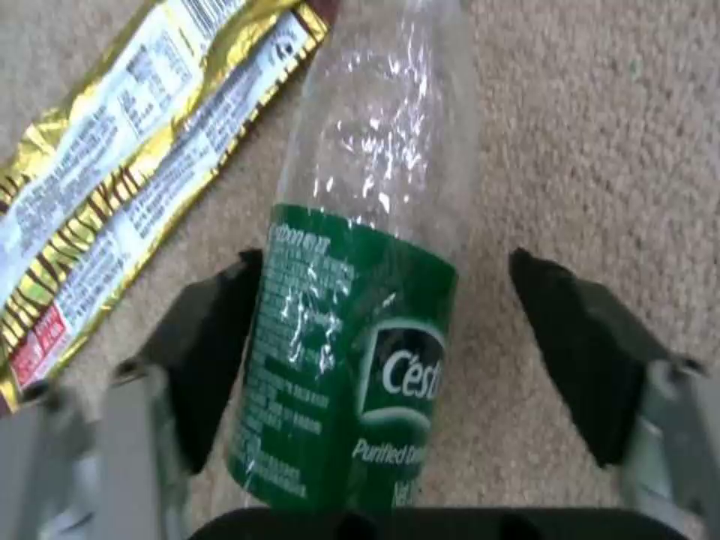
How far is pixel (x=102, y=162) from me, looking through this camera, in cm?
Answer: Estimated at 15.9 cm.
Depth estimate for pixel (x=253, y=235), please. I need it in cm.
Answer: 15.1 cm.
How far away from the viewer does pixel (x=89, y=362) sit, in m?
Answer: It's 0.160 m away.
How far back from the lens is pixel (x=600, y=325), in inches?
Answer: It's roughly 3.5 in from the lens.
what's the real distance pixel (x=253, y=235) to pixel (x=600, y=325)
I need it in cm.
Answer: Somewhere around 12.2 cm.
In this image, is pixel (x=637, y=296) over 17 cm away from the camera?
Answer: no
